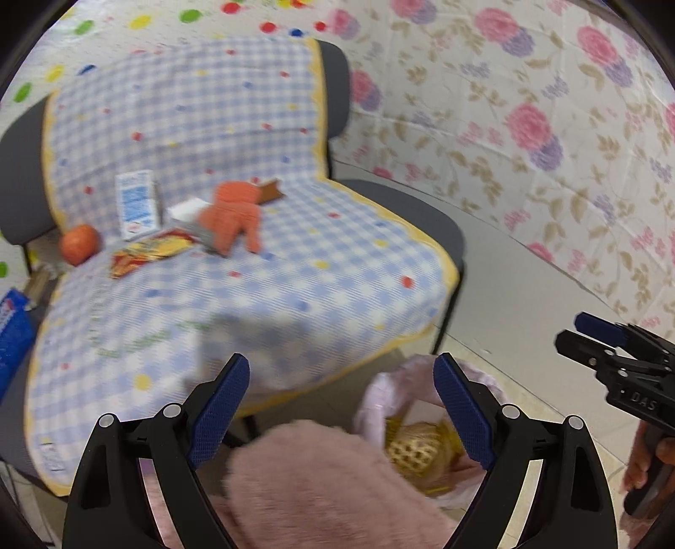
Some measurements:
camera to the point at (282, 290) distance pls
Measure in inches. The point at (282, 290) sits about 9.8 inches away.
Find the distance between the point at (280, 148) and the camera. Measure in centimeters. Estimated at 46.6 centimeters.
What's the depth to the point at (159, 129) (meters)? Somewhere near 0.300 meters.
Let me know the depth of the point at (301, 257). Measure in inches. 11.7 inches.
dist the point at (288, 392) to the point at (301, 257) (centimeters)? About 15.0 centimeters apart.
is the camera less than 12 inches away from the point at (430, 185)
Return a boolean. false
